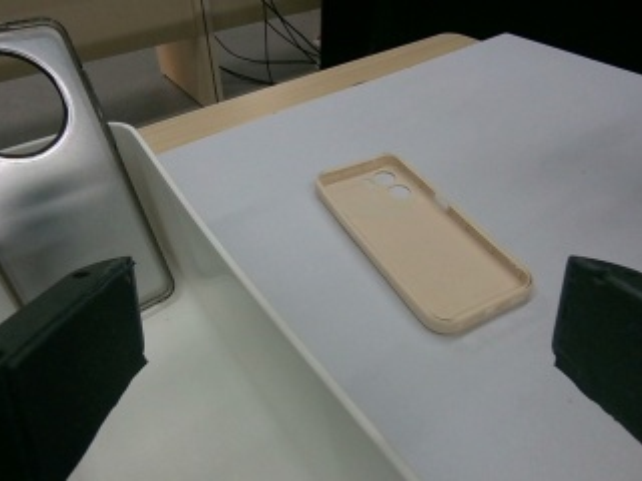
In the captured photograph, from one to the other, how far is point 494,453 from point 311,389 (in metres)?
0.116

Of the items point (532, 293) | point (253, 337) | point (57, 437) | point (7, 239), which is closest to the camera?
point (57, 437)

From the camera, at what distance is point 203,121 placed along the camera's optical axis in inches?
19.26

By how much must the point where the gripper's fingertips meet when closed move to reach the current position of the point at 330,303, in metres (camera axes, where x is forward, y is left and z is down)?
(0.159, 0.002, 0.032)

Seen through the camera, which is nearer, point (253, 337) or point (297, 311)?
point (253, 337)

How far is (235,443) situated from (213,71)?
5.785 feet

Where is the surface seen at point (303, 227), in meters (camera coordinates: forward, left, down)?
(0.324, 0.013, -0.010)

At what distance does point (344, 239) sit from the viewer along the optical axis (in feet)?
1.040

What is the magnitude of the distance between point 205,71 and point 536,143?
160.6 centimetres

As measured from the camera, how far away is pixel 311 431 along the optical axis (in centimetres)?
17.2

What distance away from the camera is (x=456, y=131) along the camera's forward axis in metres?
0.432

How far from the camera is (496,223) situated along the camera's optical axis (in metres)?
0.331

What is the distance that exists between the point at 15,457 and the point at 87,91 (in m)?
0.225

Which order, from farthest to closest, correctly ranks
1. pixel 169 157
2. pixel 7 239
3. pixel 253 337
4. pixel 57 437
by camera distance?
pixel 169 157 → pixel 7 239 → pixel 253 337 → pixel 57 437

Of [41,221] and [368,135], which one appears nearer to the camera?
[41,221]

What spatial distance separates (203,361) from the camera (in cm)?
23.9

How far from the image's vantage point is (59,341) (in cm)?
6.5

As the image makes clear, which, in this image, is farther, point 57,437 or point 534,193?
point 534,193

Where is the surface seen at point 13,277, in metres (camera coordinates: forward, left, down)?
(0.223, 0.161, 0.019)

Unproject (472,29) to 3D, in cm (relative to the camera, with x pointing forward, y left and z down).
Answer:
(126.9, -44.0, -61.6)

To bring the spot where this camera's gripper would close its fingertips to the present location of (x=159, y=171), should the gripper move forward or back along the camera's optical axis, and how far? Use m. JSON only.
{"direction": "forward", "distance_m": 0.098}

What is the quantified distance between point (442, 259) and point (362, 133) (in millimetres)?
178

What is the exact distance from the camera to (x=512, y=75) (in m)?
0.527

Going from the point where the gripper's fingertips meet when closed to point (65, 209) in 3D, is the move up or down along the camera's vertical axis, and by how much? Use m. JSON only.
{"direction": "up", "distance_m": 0.025}

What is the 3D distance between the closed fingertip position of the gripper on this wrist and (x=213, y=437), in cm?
14.3

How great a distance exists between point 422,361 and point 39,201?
225 mm

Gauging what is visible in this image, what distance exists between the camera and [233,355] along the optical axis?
0.237 meters
